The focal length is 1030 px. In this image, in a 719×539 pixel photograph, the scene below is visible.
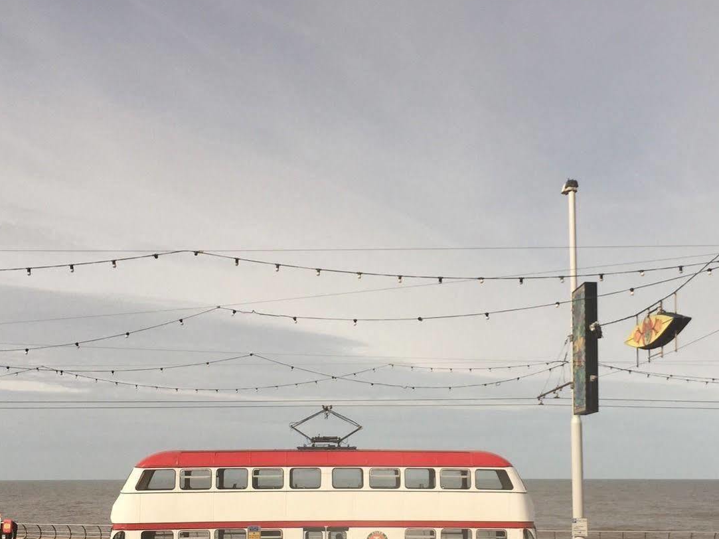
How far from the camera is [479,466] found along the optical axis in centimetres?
2899

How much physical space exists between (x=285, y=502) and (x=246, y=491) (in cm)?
114

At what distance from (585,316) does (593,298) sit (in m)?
0.46

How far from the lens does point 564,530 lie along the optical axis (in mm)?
60656

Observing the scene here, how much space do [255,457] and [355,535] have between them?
353cm

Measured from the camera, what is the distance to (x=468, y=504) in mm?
28702

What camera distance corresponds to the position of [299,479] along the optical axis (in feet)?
95.5

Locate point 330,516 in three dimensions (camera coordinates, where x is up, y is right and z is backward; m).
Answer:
(-6.81, -0.77, -28.78)

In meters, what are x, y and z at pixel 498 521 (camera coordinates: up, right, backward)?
(-6.95, 3.84, -28.52)

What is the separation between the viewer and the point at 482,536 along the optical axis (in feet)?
93.8

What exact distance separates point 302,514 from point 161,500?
12.8 feet

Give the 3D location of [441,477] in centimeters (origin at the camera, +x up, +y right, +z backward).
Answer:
(-581, 230, -2891)

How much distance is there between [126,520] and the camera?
28616 millimetres

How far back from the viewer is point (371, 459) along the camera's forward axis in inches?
1148

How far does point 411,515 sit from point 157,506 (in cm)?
698

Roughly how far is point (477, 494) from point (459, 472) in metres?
0.80

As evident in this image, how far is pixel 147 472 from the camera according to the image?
29.3 m

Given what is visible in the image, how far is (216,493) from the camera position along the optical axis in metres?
28.9
